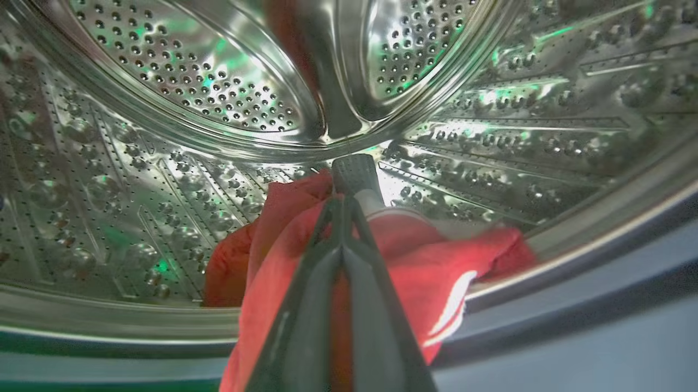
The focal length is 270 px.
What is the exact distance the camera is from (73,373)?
0.119m

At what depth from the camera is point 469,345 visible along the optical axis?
0.430 feet

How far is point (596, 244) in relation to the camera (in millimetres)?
130
